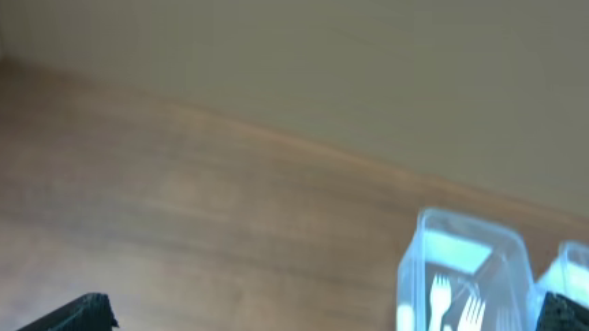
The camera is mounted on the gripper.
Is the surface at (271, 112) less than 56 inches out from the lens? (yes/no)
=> yes
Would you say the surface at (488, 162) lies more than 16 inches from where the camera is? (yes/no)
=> yes
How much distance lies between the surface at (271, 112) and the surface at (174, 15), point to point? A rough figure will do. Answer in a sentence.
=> The straight-line distance between the surface at (271, 112) and the surface at (174, 15) is 8 inches.
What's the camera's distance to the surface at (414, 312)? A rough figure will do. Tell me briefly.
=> The depth of the surface at (414, 312) is 17 inches.
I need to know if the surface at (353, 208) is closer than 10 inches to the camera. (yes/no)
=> no
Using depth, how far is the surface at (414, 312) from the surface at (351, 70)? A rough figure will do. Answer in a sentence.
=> The direct distance between the surface at (414, 312) and the surface at (351, 70) works out to 13 inches.
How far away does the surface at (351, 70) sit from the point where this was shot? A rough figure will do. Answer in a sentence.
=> From the viewpoint of this photo, the surface at (351, 70) is 24 inches away.
